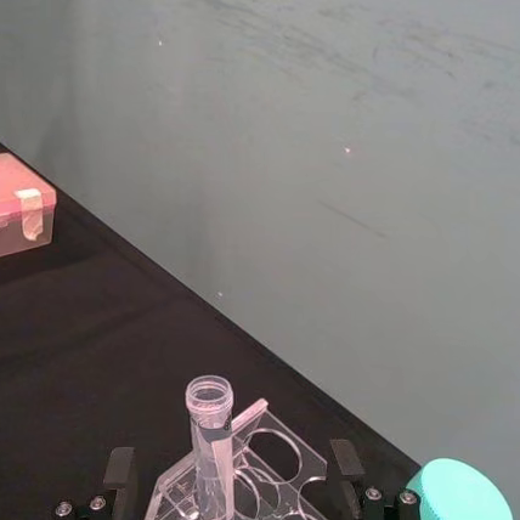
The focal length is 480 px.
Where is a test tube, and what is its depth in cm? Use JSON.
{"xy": [208, 394], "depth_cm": 19.3}
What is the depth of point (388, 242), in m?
0.66
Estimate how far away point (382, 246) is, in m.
0.67
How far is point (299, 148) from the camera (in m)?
0.70
